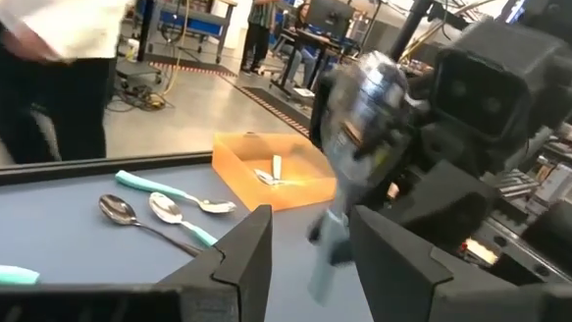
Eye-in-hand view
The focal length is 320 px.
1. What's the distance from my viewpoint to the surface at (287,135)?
30.6 inches.
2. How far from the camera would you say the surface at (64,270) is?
13.4 inches.
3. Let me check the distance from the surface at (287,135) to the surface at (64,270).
21.0 inches.
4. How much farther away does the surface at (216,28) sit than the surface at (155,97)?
67.9 inches.
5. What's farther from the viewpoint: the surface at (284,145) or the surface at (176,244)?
The surface at (284,145).
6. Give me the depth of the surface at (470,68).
6.2 inches.
